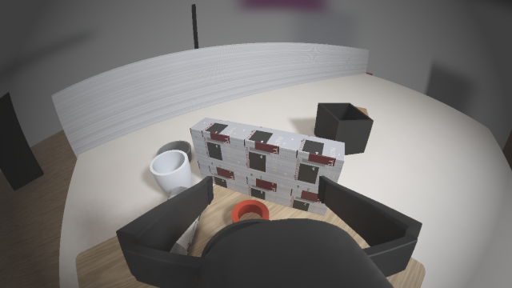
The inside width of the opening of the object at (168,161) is 0.052 metres.
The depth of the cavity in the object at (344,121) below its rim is 0.072 metres.
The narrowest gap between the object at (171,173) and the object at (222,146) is 0.014 metres.
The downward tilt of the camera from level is 33 deg.
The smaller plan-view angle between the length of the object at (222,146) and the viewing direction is 66 deg.
